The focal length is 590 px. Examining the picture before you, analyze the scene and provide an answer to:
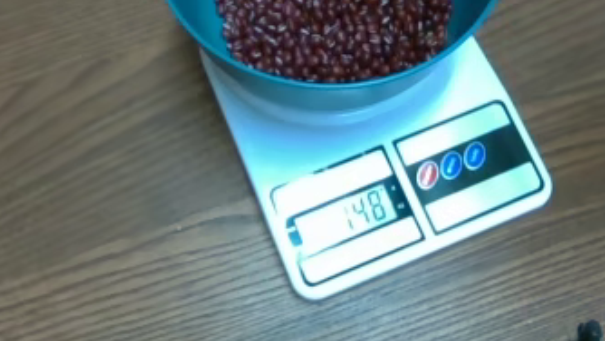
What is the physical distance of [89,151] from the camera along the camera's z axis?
0.348 meters

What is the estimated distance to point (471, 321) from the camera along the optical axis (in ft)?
1.033

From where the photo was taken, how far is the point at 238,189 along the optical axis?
1.115 feet

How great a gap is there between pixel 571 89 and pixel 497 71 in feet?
0.149

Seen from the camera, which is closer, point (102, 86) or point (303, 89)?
point (303, 89)

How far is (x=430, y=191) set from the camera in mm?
321

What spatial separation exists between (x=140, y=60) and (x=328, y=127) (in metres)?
0.133

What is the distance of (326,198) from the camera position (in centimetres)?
31.8

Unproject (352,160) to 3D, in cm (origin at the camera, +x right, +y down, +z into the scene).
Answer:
(2.7, -0.6, 32.3)

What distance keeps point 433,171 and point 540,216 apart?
68 mm

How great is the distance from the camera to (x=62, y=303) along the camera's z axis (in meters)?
0.319

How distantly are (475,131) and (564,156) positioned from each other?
0.198 feet

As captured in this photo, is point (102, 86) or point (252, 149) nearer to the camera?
point (252, 149)

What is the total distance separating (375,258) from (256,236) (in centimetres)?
6.8

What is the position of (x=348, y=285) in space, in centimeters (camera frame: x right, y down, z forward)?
(2.4, 6.0, 30.9)

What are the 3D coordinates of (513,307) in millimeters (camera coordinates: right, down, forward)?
(112, 73, 317)

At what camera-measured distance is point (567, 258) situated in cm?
32.6

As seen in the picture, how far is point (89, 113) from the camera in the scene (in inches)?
14.06

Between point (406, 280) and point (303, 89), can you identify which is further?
point (406, 280)

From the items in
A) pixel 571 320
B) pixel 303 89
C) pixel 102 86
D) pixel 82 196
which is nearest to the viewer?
pixel 303 89

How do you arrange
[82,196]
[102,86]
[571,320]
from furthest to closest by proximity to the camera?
[102,86] > [82,196] > [571,320]

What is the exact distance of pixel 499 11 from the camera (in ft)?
1.241

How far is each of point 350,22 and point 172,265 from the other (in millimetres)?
163
